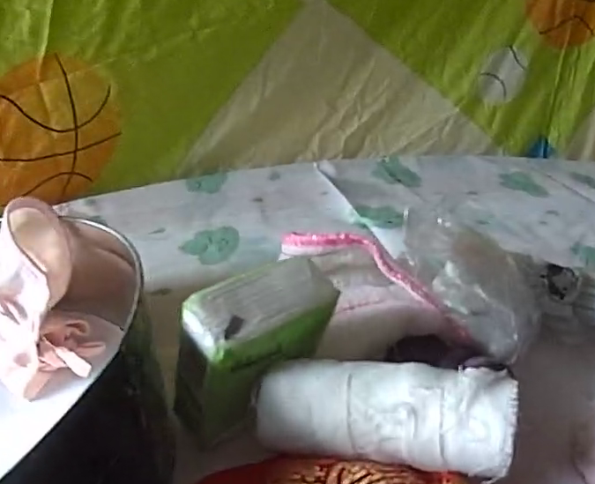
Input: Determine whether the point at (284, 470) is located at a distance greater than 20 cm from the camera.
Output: no
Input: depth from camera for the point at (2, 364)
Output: 22.4 cm
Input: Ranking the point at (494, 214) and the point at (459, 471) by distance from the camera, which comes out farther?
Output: the point at (494, 214)
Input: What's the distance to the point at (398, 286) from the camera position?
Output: 21.9 cm
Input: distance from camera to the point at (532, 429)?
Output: 19.2 cm
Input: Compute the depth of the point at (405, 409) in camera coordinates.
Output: 14.2 cm
